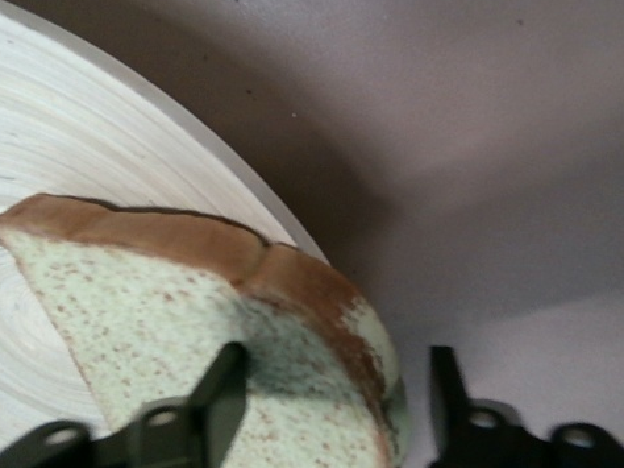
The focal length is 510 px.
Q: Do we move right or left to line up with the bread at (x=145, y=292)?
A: left
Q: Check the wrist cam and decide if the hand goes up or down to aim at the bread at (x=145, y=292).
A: up
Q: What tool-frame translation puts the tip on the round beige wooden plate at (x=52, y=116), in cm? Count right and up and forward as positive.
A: [-8.7, 8.1, -0.1]
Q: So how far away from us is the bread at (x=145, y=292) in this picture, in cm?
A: 15.5
